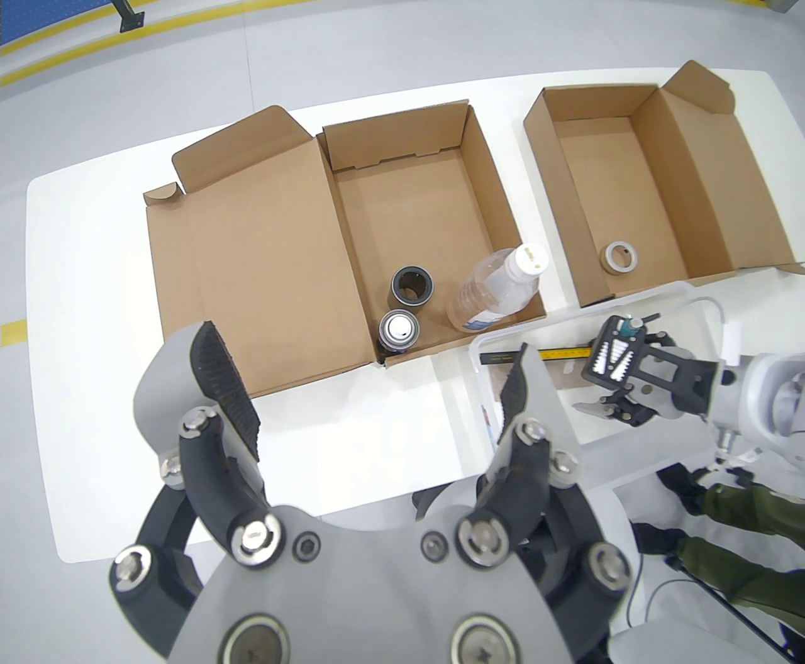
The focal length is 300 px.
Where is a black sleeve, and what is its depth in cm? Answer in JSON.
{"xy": [411, 286], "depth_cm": 38.6}
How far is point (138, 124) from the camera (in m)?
1.324
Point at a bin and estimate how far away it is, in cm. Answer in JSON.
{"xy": [710, 309], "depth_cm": 44.4}
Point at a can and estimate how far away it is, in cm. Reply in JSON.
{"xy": [397, 329], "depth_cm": 32.0}
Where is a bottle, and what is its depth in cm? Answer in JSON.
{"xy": [490, 295], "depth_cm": 29.5}
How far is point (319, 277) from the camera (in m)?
0.371
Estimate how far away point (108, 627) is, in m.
1.014
